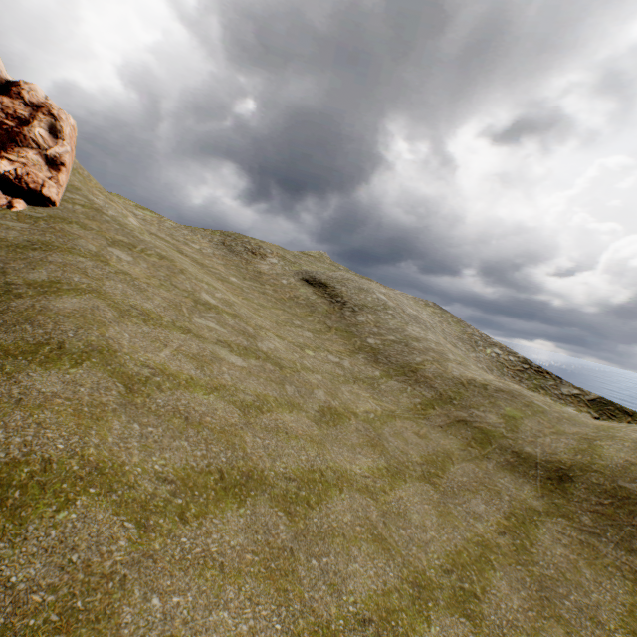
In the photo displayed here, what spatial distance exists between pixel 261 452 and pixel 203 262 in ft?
70.5

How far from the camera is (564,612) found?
25.2ft

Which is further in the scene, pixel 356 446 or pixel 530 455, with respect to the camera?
pixel 530 455

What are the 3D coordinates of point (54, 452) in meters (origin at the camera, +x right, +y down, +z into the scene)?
(-4.36, 2.21, 5.26)

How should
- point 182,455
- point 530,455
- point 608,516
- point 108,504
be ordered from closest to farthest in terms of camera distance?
point 108,504, point 182,455, point 608,516, point 530,455

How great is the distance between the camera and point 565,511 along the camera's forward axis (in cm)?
1060

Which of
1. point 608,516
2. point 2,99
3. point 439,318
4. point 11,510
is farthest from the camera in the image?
point 439,318

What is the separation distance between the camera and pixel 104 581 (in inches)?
172

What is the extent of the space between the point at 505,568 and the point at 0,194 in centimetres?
2127

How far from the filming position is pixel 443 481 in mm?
11227

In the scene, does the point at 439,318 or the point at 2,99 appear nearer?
the point at 2,99

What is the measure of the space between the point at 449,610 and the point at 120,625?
6401 millimetres

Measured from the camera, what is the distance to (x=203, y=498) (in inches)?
249

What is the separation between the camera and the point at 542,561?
8906mm

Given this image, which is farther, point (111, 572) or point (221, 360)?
point (221, 360)

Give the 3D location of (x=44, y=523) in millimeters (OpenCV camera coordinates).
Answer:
(-3894, 2905, 4523)

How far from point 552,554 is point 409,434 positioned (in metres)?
5.67

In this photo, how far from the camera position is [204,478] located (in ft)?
22.0

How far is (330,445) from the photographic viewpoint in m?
10.6

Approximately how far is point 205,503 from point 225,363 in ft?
17.9

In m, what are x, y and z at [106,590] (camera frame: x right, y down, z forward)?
(-2.87, 3.68, 4.31)

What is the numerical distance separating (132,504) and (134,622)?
5.36 feet

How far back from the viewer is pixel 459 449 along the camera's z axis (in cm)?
1366
